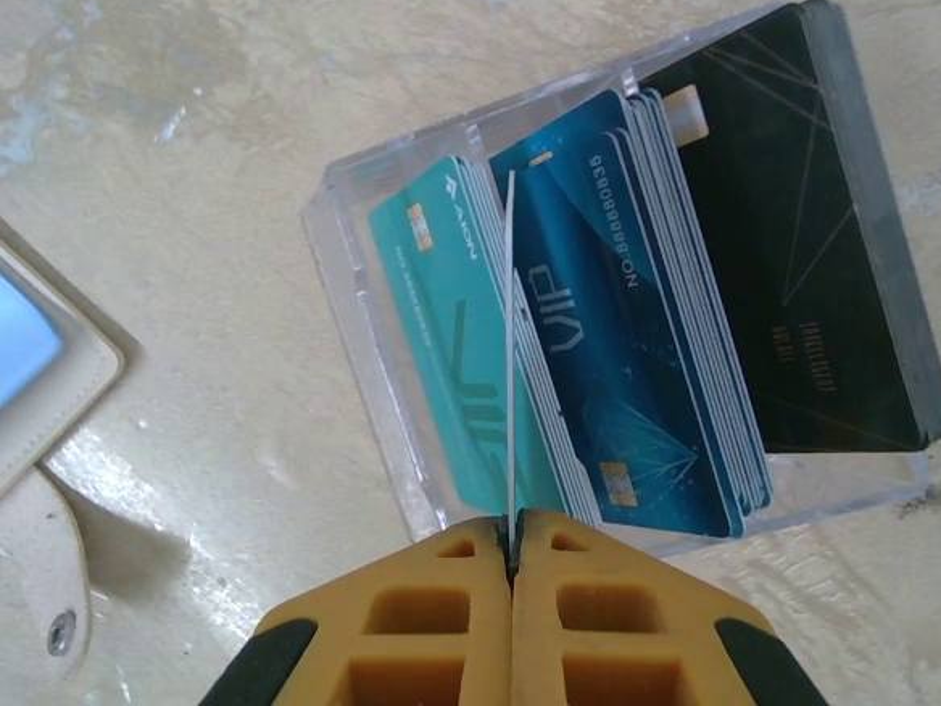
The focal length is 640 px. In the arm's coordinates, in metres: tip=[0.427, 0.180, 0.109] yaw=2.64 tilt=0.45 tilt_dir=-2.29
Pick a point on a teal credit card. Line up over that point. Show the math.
Teal credit card: pixel (445, 287)
Spot straight below the gripper: (495, 460)
Error right in the image ≈ -0.012 m
Error up in the image ≈ 0.039 m
Image right, in the arm's axes = (cos(yaw), sin(yaw)) = (cos(2.64), sin(2.64)) = (-0.877, 0.481)
Image up, in the arm's axes = (-sin(yaw), cos(yaw)) = (-0.481, -0.877)
Move = error right × image right + error up × image up = -0.012 × (-0.877, 0.481) + 0.039 × (-0.481, -0.877) = (-0.008, -0.040) m
Target = tip + move = (0.427, 0.180) + (-0.008, -0.040) = (0.419, 0.140) m
Distance to move = √((-0.008)² + (-0.040)²) = 0.041 m
Lined up already (within 0.02 m)? 0.041 ≥ 0.02, so no
